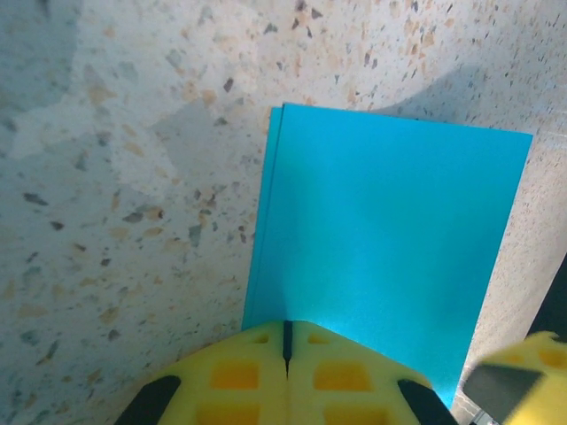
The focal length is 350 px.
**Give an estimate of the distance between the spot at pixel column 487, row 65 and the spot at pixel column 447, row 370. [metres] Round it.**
around 0.11 m

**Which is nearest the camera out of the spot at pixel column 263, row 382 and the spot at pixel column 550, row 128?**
the spot at pixel column 263, row 382

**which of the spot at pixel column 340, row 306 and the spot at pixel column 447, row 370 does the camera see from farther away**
the spot at pixel column 447, row 370

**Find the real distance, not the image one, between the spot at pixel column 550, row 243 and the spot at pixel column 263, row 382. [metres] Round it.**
around 0.41 m

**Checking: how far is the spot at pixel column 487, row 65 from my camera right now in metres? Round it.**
around 0.12 m

